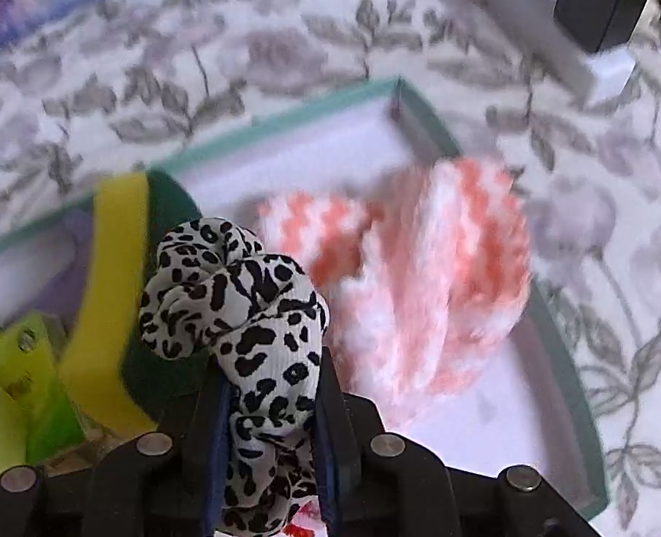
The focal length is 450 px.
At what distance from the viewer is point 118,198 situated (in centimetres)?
15.6

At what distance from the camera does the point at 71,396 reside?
0.12m

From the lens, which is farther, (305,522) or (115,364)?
(305,522)

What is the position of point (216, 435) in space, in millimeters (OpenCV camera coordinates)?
(-21, 33, 81)

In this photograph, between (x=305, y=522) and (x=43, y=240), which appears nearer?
(x=305, y=522)

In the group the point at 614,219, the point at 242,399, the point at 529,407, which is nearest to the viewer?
the point at 242,399

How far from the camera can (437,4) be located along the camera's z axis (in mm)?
285

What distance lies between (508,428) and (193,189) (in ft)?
0.67

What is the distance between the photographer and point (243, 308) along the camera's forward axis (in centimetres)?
10.6

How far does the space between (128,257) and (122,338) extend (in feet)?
0.10

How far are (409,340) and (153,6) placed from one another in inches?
13.64

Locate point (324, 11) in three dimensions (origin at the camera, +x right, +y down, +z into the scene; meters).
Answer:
(0.001, -0.186, 0.290)

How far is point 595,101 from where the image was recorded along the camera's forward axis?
0.25 metres

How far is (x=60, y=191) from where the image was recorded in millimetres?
256

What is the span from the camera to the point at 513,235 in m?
0.18

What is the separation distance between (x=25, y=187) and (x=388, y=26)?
0.28 metres

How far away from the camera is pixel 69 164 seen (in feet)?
0.86

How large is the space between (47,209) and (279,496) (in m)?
0.25

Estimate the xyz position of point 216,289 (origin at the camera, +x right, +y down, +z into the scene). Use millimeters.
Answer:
(-28, 5, 107)

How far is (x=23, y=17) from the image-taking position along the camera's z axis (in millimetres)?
321

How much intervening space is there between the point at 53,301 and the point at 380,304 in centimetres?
15.7

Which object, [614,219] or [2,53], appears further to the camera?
[2,53]

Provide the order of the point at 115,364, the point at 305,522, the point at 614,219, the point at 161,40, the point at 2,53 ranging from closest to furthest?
the point at 115,364 < the point at 305,522 < the point at 614,219 < the point at 161,40 < the point at 2,53
